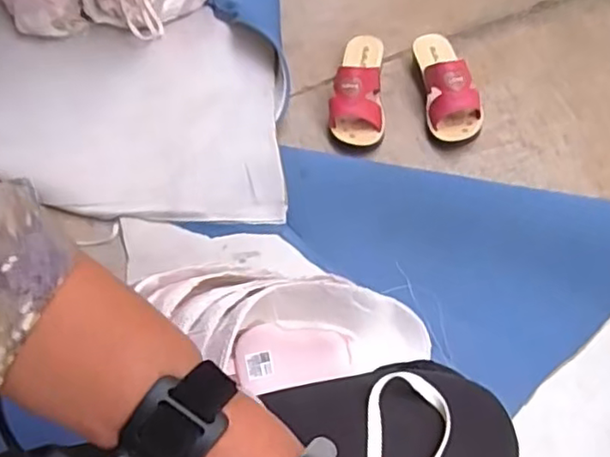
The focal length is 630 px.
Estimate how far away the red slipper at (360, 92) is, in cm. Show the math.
Edge pixels: (358, 35), (358, 149)
Actual size parallel to the image plane ≈ 18.2 cm
Size in the image = 149 - 35 = 114 px
Distance = focal length · actual size / size in the image = 630 · 18.2 / 114 = 100.6 cm
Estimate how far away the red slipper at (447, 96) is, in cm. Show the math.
Edge pixels: (438, 33), (460, 145)
Actual size parallel to the image plane ≈ 18.1 cm
Size in the image = √((460 - 438)² + (145 - 33)²) = 114 px
Distance = focal length · actual size / size in the image = 630 · 18.1 / 114 = 100.0 cm
